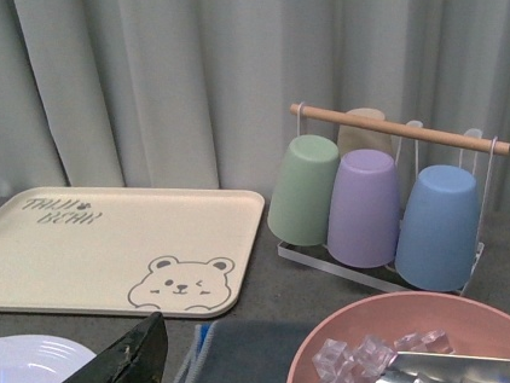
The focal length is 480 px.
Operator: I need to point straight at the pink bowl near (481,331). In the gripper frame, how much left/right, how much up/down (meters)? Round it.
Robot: Move the gripper 0.13 meters to the right and 0.20 meters down.
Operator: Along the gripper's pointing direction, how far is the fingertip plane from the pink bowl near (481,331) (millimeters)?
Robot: I'd say 213 millimeters.
